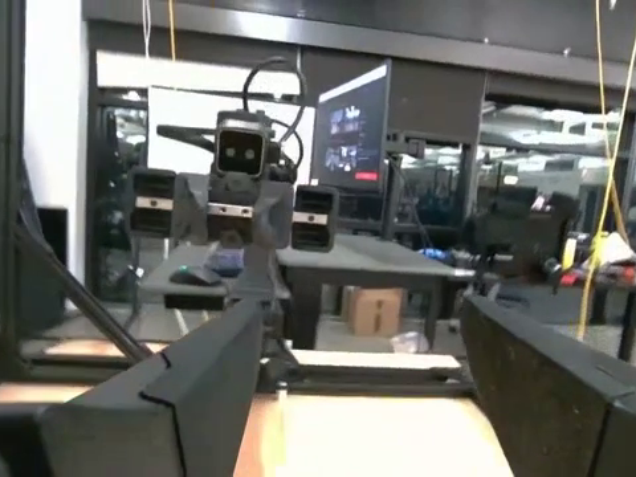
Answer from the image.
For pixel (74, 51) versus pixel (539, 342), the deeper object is pixel (74, 51).
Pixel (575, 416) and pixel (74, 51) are 3.78 m apart.
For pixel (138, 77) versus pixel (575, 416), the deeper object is pixel (138, 77).
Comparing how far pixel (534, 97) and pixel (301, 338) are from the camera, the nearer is pixel (301, 338).
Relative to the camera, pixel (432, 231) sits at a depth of 3.61 m.
